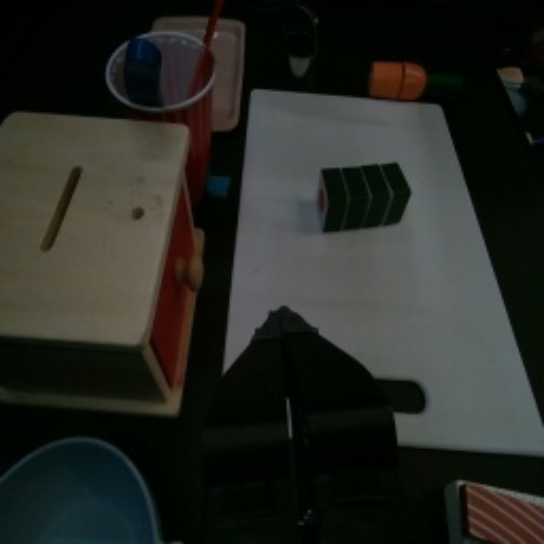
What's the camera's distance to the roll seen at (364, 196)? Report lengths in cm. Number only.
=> 35.9
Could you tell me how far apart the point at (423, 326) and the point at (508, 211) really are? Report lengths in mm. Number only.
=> 198
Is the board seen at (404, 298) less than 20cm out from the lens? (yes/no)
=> no
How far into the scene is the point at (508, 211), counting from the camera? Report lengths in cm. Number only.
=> 41.8
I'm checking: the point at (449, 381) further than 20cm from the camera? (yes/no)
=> yes
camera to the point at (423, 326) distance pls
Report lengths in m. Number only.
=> 0.336
